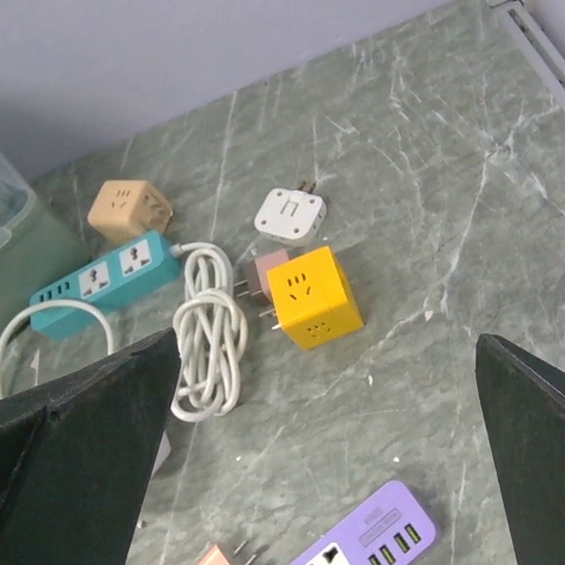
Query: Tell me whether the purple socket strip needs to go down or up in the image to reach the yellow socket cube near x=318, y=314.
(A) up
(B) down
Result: A
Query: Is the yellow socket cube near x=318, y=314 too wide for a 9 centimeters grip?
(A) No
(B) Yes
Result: A
